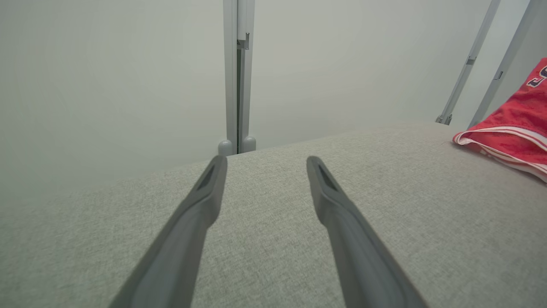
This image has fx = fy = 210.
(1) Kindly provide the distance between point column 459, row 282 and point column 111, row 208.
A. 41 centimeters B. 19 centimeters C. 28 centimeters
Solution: C.
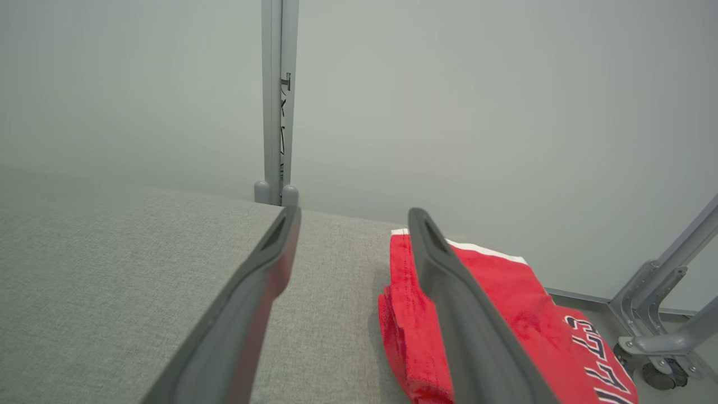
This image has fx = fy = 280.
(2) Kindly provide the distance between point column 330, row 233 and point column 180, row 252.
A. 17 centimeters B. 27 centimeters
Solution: A.
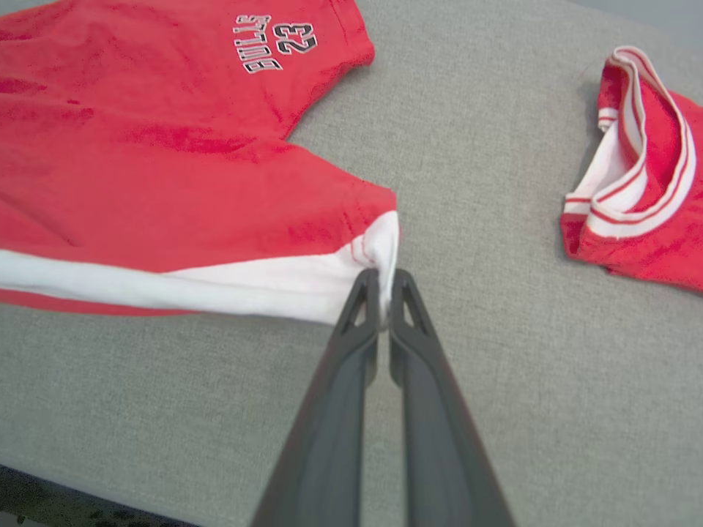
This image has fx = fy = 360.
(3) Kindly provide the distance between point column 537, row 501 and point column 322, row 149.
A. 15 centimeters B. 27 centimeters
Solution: B.
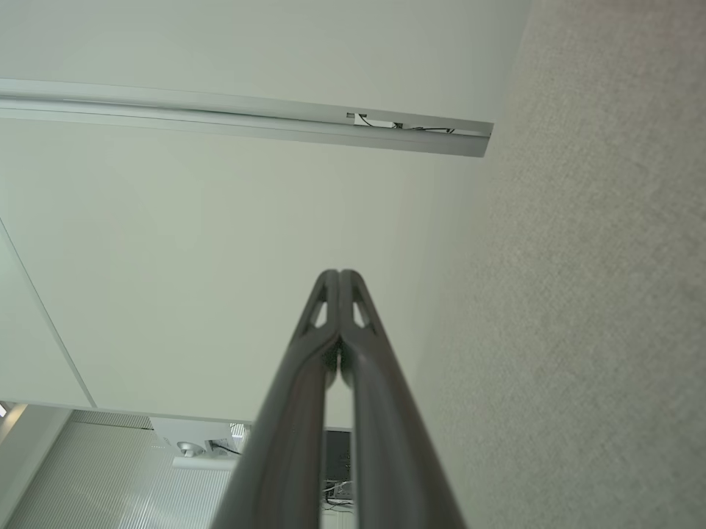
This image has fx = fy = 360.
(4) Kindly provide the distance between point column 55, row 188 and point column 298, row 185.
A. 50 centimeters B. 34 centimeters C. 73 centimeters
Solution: A.
